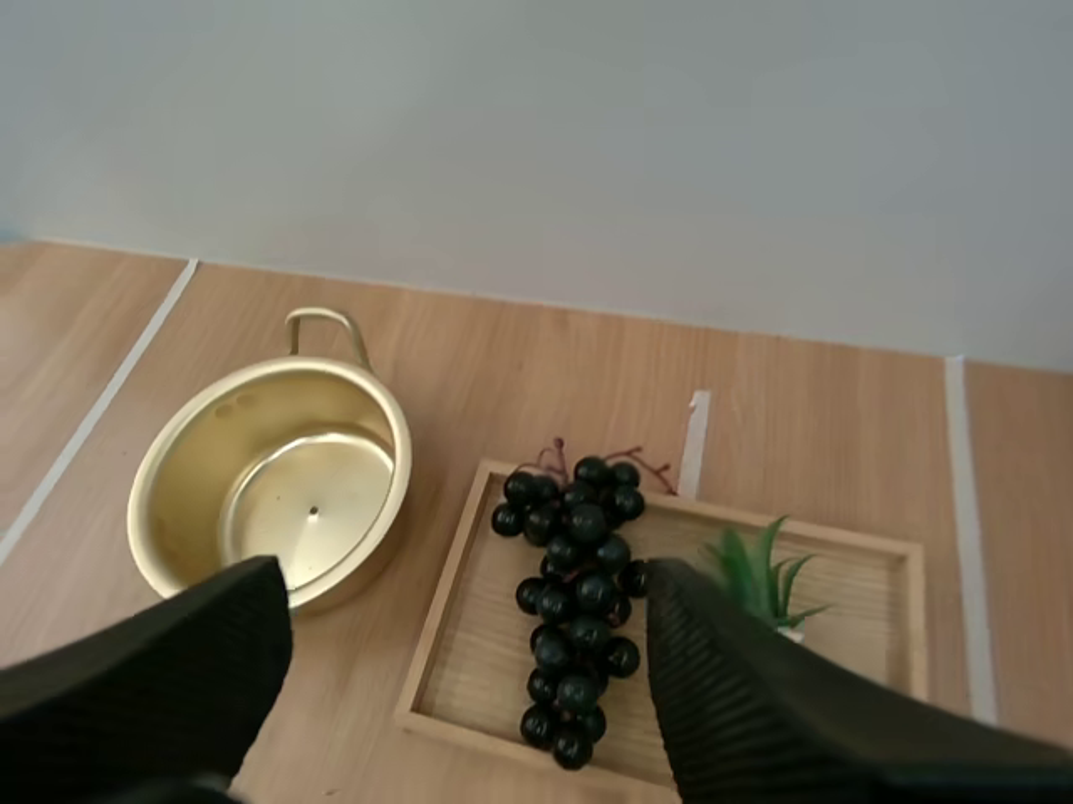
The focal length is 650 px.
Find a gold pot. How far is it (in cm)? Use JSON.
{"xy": [285, 461], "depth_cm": 45.1}
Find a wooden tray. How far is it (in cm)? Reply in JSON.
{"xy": [463, 690], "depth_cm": 35.7}
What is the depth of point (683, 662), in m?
0.095
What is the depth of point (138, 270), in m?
0.575
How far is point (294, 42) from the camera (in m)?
0.357
